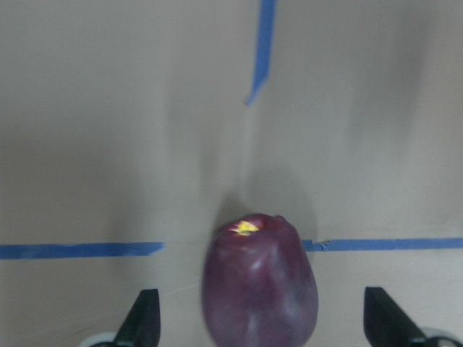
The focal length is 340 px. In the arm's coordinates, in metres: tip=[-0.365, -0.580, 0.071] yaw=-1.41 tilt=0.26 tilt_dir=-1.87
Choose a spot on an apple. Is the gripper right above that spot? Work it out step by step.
Apple: at (260, 290)
Spot straight below the gripper: (247, 273)
Gap right in the image ~ 0.006 m
Gap up in the image ~ -0.008 m
Image right, in the arm's axes = (cos(yaw), sin(yaw)) = (cos(-1.41), sin(-1.41)) = (0.160, -0.987)
Image up, in the arm's axes = (-sin(yaw), cos(yaw)) = (0.987, 0.160)
Move = gap right * image right + gap up * image up = 0.006 * (0.160, -0.987) + (-0.008) * (0.987, 0.160) = (-0.007, -0.007) m
New position = tip + move = (-0.365, -0.580) + (-0.007, -0.007) = (-0.372, -0.587) m
Length of the move = sqrt((-0.007)**2 + (-0.007)**2) = 0.010 m
Lined up (within 0.02 m)? 0.010 < 0.02, so yes
